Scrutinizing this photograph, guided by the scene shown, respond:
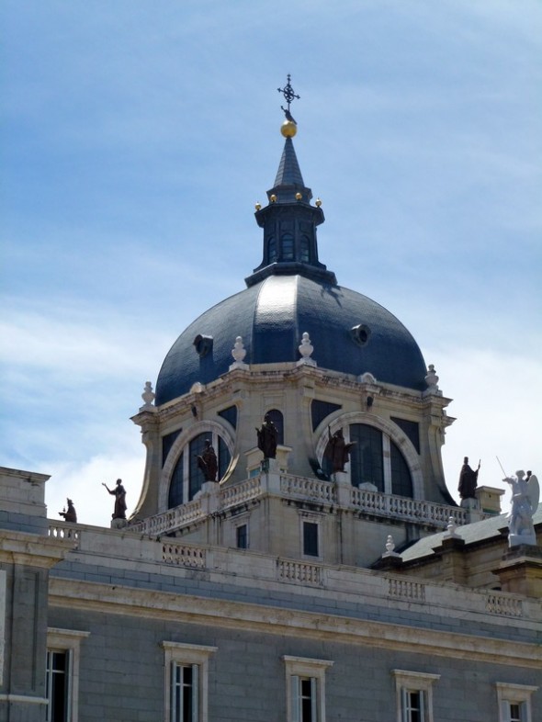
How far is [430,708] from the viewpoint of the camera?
1949 inches

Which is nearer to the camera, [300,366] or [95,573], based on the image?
[95,573]

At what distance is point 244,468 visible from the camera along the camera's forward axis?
76688 millimetres

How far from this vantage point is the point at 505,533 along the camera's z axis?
2586 inches

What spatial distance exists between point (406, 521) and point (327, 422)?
6.27 meters

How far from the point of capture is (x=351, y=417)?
3135 inches

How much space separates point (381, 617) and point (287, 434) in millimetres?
28758

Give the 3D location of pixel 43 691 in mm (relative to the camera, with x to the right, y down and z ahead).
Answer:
(-5483, 7964, 39469)

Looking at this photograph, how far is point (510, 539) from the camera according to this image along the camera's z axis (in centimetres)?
5812

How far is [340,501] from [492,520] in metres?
8.09

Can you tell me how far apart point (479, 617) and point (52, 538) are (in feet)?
58.0

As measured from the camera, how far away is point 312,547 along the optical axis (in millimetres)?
73062

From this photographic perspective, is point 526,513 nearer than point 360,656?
No

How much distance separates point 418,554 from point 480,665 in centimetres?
1975

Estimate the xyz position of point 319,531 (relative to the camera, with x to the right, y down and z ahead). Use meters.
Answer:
(2.16, 7.64, 73.38)

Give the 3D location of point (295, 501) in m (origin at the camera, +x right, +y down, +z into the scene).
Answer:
(1.09, 6.25, 73.00)

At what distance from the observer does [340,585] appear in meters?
49.6

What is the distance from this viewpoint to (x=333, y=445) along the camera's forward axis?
7575 centimetres

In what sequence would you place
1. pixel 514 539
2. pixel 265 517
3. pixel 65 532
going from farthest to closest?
pixel 265 517, pixel 514 539, pixel 65 532

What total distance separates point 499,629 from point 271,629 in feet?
31.7

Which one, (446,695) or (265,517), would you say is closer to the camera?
(446,695)

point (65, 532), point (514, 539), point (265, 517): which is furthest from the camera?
point (265, 517)

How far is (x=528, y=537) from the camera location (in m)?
58.3
